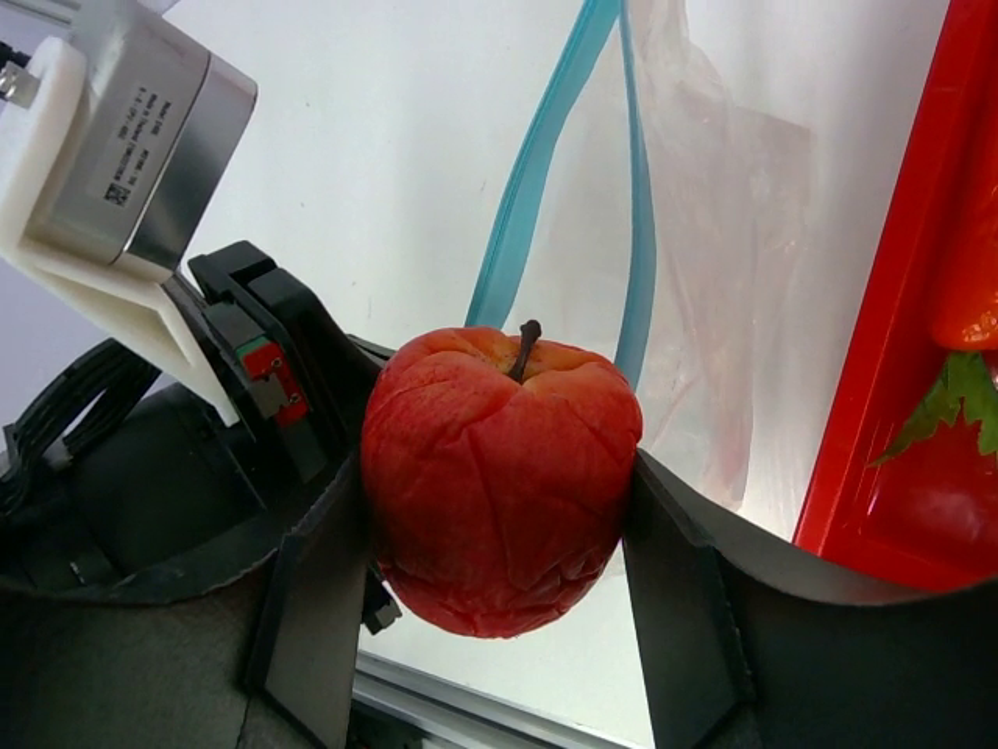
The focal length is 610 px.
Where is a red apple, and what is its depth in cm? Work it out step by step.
Pixel: (501, 440)
Endpoints: (362, 449), (624, 504)
Apparent size = sqrt((624 - 362)**2 + (504 - 449)**2) = 268 px
True size ~ 5.3 cm
Depth = focal length * true size / apparent size = 610 * 5.3 / 268 = 12.1 cm
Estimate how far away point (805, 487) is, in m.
0.33
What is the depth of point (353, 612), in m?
0.11
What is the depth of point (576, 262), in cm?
40.9
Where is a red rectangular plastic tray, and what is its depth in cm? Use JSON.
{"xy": [892, 359], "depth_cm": 25.0}
